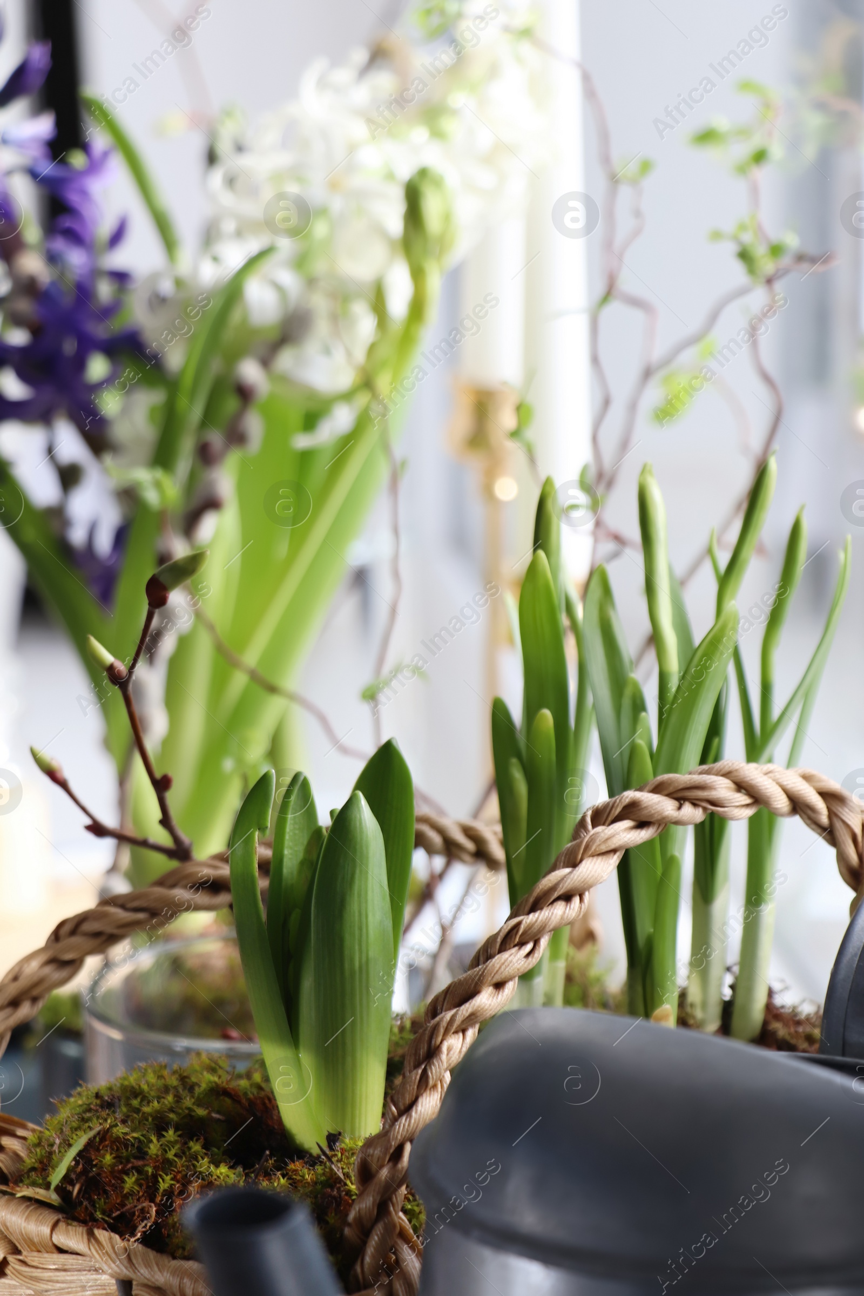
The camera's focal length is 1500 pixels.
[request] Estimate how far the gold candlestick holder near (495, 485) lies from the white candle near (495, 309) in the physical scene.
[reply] 11.0 centimetres
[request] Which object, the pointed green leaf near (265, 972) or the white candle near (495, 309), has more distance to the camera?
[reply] the white candle
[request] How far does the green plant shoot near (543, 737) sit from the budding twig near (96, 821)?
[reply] 11.3 centimetres
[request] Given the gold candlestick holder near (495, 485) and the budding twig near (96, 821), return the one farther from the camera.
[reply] the gold candlestick holder
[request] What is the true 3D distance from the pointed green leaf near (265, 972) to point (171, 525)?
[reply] 24.1 centimetres
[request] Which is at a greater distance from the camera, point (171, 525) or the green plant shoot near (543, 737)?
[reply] point (171, 525)
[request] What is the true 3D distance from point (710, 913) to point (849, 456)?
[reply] 24.3 centimetres
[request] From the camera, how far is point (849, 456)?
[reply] 58.1 centimetres
